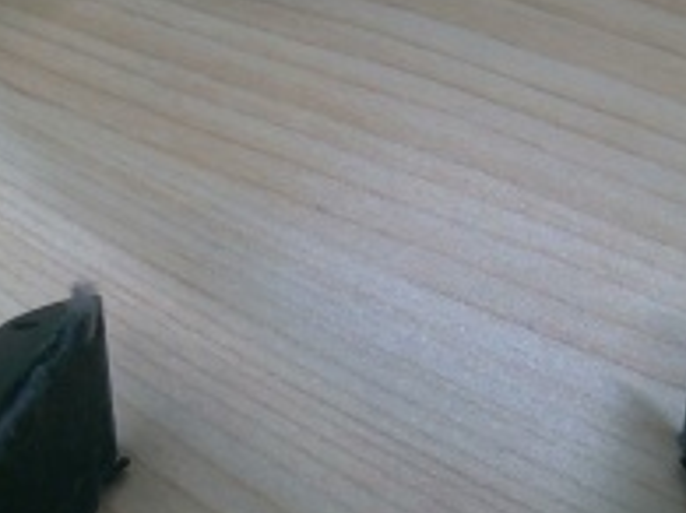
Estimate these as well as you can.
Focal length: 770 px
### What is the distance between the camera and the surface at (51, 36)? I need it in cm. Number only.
14

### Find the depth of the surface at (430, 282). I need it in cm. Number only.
12

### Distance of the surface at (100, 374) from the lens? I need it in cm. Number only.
8

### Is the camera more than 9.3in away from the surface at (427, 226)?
No.

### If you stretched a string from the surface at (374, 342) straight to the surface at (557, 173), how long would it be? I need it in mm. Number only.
44

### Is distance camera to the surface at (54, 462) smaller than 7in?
Yes.

